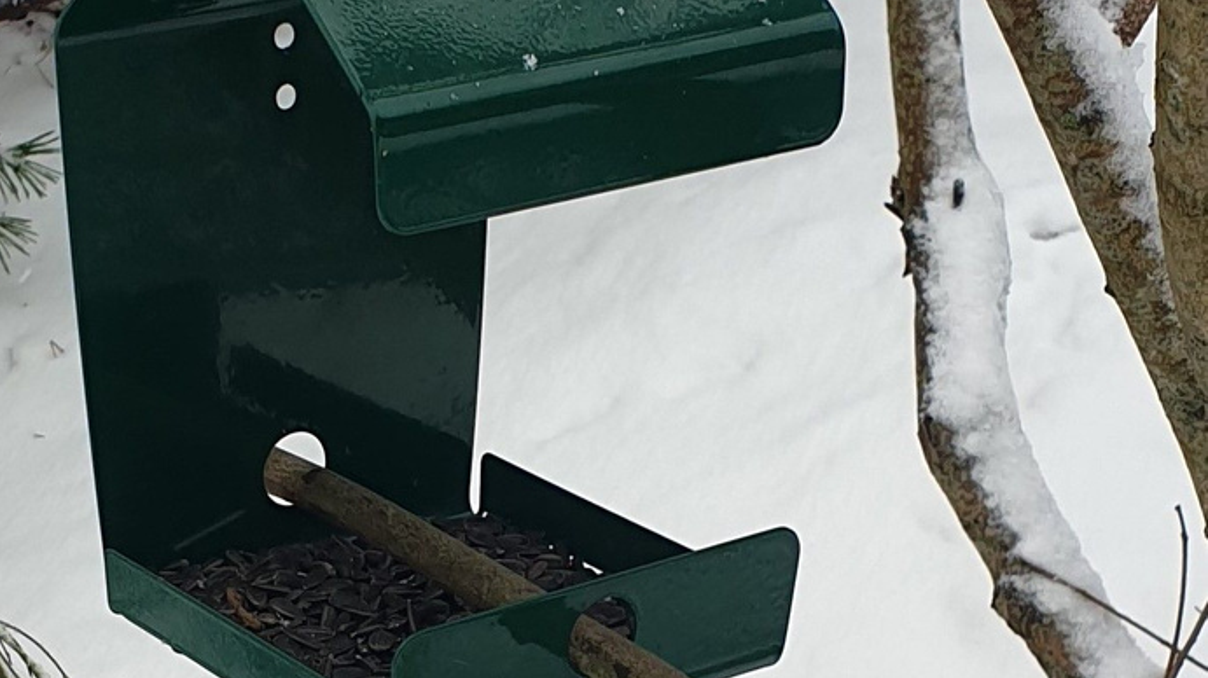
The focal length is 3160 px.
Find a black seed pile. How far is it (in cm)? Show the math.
Position in the image: (361, 598)
Edges: (161, 577), (595, 574)
Size in the image = √((595 - 161)² + (577 - 574)²) = 434 px
Physical size ≈ 10.7 cm
Distance from the camera = focal length · physical size / size in the image = 3160 · 10.7 / 434 = 77.9 cm
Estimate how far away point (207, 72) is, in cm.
77.2
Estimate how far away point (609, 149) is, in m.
0.668
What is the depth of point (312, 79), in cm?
78.8
